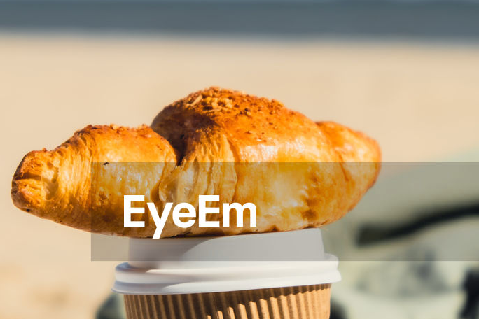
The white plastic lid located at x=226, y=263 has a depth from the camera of 570 mm.
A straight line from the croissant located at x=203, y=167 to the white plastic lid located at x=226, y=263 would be 40 mm long.
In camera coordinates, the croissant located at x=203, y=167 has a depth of 564 mm.
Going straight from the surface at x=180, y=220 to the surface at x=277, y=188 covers 41 mm.
